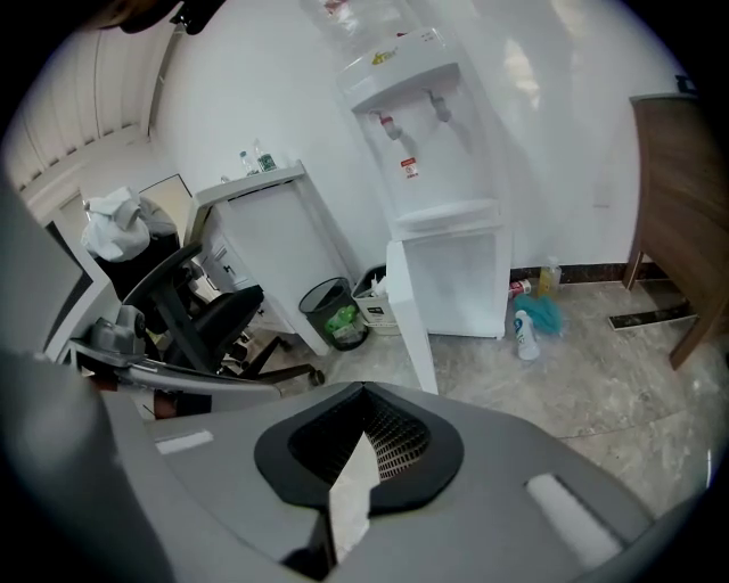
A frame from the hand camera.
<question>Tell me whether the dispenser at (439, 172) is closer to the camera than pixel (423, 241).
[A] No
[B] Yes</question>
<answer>B</answer>
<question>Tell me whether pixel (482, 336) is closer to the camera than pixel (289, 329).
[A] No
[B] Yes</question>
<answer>B</answer>
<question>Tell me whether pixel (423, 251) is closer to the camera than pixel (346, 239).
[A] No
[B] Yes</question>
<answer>B</answer>
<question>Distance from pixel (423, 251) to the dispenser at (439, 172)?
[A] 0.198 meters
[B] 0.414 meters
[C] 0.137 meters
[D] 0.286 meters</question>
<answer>A</answer>
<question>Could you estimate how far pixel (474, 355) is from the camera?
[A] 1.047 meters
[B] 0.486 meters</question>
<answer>B</answer>
